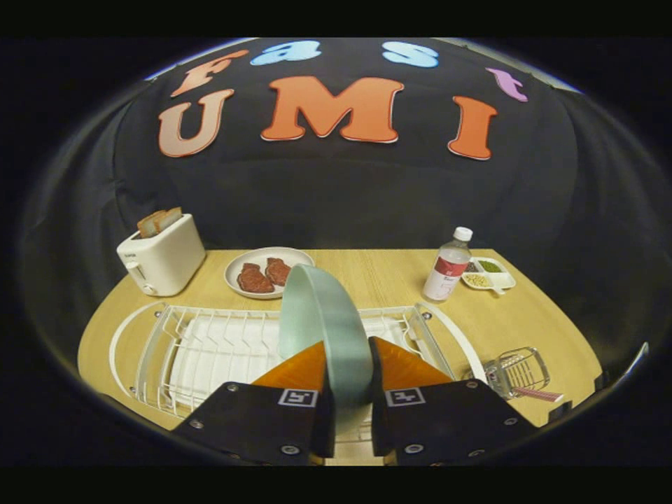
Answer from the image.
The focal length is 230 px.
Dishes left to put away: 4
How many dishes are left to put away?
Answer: 4 dishes
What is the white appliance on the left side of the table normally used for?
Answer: It is a toaster, used for toasting slices of bread.
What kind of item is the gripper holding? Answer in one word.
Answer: Dish
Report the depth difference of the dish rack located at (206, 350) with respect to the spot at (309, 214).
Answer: around -31.8 cm
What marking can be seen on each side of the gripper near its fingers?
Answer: Each side has a small square black-and-white marker on it.
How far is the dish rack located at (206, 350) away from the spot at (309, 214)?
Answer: around 44.9 cm
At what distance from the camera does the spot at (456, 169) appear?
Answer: around 52.8 cm
